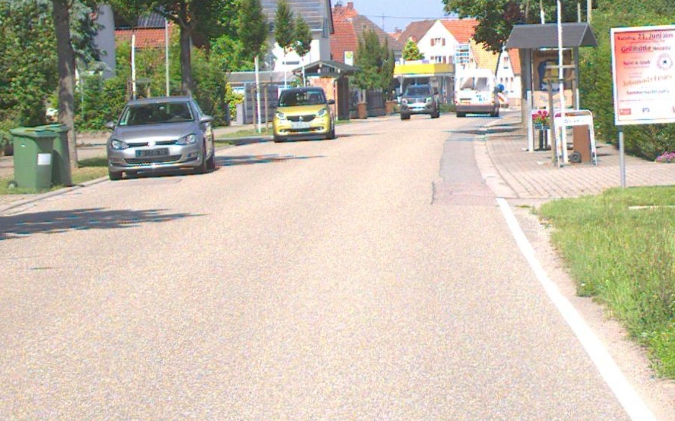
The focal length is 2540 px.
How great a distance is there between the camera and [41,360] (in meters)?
14.4

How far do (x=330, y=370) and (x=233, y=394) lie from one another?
1.20m

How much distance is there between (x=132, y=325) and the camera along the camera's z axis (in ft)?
53.3

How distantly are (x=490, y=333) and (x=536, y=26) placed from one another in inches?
1969

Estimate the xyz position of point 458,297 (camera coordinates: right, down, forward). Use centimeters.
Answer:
(89, 64, 1874)

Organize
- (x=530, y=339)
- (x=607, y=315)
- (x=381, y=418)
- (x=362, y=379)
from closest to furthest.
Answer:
(x=381, y=418), (x=362, y=379), (x=530, y=339), (x=607, y=315)

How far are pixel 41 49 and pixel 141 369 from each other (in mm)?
58083

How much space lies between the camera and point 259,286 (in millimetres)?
19632

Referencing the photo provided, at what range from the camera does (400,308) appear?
17618mm

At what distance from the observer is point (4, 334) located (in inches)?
630

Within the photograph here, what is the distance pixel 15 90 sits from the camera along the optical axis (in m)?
71.3

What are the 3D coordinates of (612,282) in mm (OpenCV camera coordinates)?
(2027, 526, 18694)

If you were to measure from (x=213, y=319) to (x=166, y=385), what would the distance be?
393 cm

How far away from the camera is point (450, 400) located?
12371mm

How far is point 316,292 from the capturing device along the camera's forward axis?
18936 millimetres

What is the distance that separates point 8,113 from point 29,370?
47.0 m

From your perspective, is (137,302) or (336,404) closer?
(336,404)

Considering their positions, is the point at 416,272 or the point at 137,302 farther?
the point at 416,272

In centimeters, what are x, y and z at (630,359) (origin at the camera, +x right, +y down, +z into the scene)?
(166, 84, 1439)

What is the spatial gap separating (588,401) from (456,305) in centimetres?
560

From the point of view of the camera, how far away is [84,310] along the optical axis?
17.8m

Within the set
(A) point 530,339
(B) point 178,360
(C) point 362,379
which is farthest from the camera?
(A) point 530,339

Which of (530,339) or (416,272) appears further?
(416,272)
